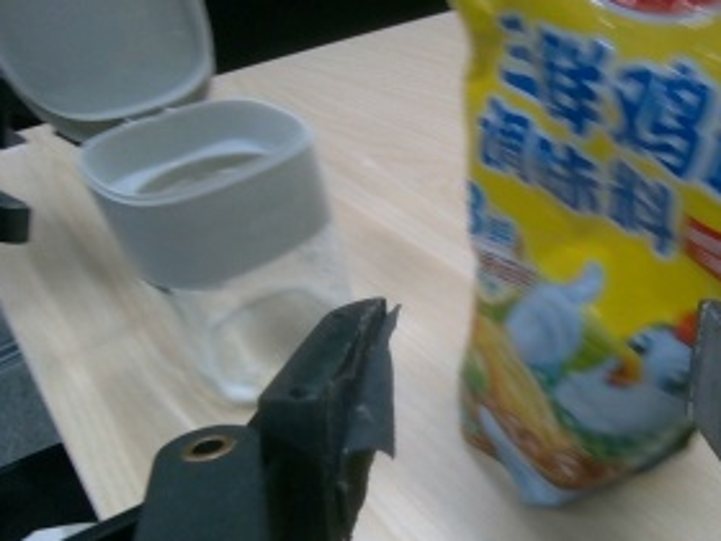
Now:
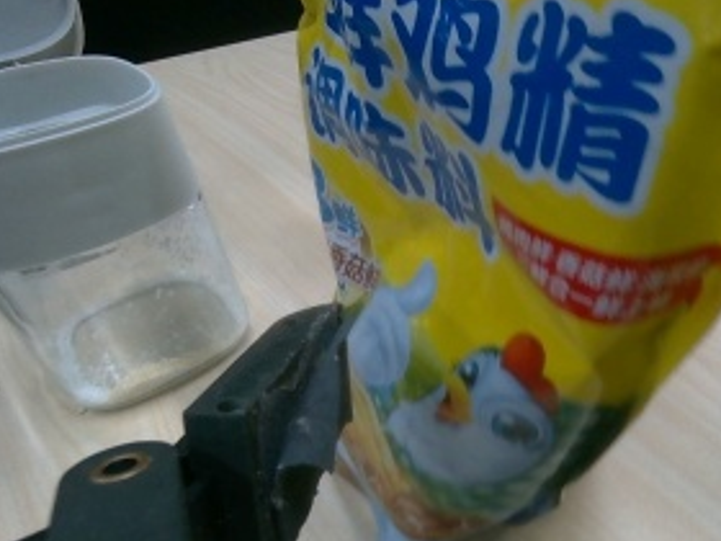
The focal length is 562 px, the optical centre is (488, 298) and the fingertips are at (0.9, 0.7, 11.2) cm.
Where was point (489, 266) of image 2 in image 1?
[661, 263]
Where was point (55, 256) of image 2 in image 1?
[233, 272]
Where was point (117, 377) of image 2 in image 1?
[259, 376]
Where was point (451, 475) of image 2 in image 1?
[612, 428]
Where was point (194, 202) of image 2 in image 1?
[331, 221]
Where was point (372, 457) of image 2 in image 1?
[530, 423]
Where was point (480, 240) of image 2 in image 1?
[651, 244]
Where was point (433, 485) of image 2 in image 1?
[593, 439]
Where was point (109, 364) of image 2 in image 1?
[249, 365]
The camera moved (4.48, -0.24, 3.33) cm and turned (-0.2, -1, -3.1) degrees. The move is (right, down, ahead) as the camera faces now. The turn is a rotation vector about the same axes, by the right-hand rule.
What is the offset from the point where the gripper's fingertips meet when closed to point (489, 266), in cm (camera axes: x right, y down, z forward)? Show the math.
Match in image 1: (661, 263)
Lens distortion: small
Corrected for the turn = (661, 263) rotated by (0.2, 1, 3.1) degrees = (674, 271)
Shift in x = 674 − 489 = 185 px
Pixels from centre = 674 − 488 = 186 px
Depth = (focal length × move right − pixels from centre × move ahead) ÷ shift = (562 × 4.48 − 186 × 3.33) ÷ 185 = (2517.76 − 619.38) ÷ 185 = 1898.38 ÷ 185 = 10.3 cm
Right of the camera = (x − centre x) × depth ÷ focal length = (489 − 488) × 10.3 ÷ 562 = 0.0 cm
Down from the camera = (y − centre y) × depth ÷ focal length = (266 − 298) × 10.3 ÷ 562 = -0.6 cm
From the fingertips = (right, down, depth) − fingertips = (0.0, -0.6, 10.3) − (0.9, 0.7, 11.2) = (-0.9, -1.3, -0.9) cm
Between the fingers? maybe
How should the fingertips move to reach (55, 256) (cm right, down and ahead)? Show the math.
Match in image 1: (233, 272)
Lens distortion: small
Corrected for the turn = (233, 272) rotated by (0.2, 1, 3.1) degrees = (246, 257)
Shift in x = 246 − 55 = 191 px
Pixels from centre = 246 − 488 = -242 px
Depth = (focal length × move right − pixels from centre × move ahead) ÷ shift = (562 × 4.48 − (-242) × 3.33) ÷ 191 = (2517.76 − (-805.86)) ÷ 191 = 3323.62 ÷ 191 = 17.4 cm
Right of the camera ≈ -13.6 cm
Down from the camera ≈ -1.3 cm
From the fingertips = (right, down, depth) − fingertips = (-13.6, -1.3, 17.4) − (0.9, 0.7, 11.2) = (-14.5, -2.0, 6.2) cm
Between the fingers? no
